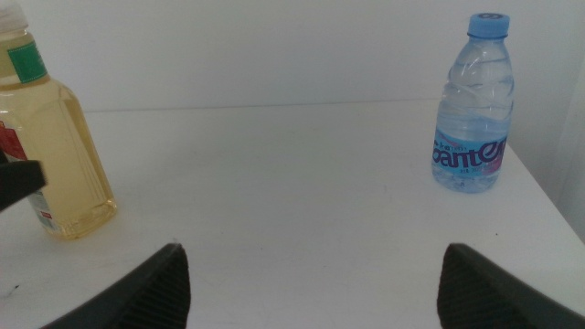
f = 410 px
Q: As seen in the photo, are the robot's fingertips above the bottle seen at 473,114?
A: No.
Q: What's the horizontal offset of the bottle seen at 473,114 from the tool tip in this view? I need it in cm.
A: From here, 15.3 cm right.
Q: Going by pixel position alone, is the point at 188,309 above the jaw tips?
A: No.
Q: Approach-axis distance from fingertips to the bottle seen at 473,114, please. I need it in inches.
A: About 10.3 in, forward only.
